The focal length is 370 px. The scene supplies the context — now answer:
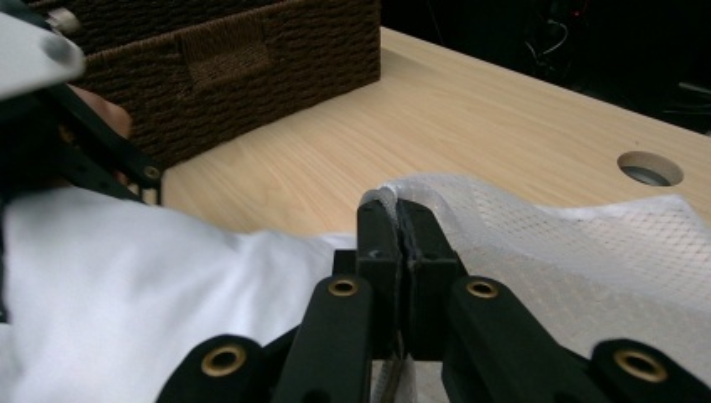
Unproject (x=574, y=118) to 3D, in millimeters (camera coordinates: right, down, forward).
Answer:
(234, -88, 386)

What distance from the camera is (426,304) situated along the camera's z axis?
75mm

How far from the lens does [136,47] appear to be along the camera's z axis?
0.31 m

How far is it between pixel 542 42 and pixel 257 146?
4.948ft

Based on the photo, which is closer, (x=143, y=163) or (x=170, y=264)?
(x=170, y=264)

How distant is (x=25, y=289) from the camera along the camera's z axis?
112mm

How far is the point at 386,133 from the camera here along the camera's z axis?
393mm

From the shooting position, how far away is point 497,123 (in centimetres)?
39.1

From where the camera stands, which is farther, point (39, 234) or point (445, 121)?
point (445, 121)

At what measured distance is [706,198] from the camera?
0.29 meters

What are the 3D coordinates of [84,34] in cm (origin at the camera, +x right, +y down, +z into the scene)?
(-35.5, -21.9, 47.5)

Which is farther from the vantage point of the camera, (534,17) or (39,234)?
(534,17)

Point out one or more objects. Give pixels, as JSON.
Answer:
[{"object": "white mesh bag", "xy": [544, 244]}]

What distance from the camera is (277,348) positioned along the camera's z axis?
2.51 inches

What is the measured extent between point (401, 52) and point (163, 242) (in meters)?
0.49

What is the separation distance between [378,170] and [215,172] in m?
0.17

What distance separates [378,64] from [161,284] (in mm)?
417

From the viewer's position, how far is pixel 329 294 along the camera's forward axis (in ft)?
0.22
